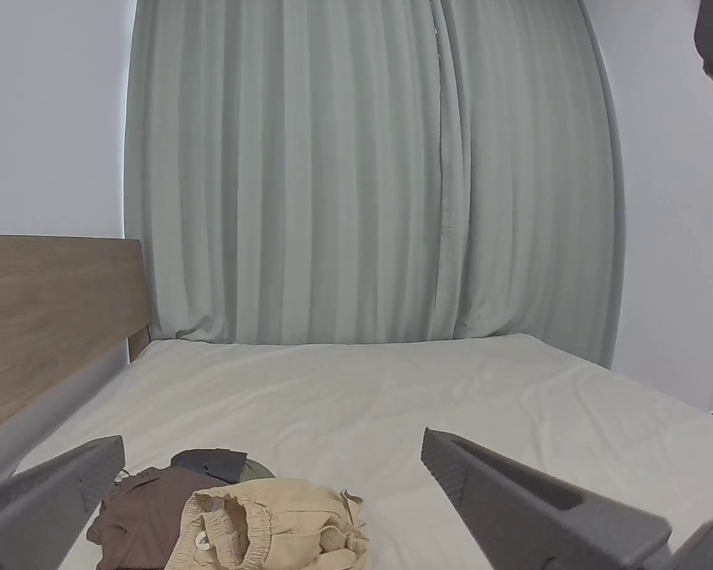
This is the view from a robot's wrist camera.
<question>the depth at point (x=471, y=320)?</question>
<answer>1.68 meters.</answer>
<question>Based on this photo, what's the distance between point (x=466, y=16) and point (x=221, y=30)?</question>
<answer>It's about 1.31 meters.</answer>
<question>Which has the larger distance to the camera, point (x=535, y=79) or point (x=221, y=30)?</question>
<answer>Point (x=535, y=79) is the more distant one.</answer>
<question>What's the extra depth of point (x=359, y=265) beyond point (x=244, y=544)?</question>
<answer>Point (x=359, y=265) is 1.19 meters farther back.</answer>
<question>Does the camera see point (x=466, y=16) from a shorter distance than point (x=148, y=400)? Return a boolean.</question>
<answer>false</answer>
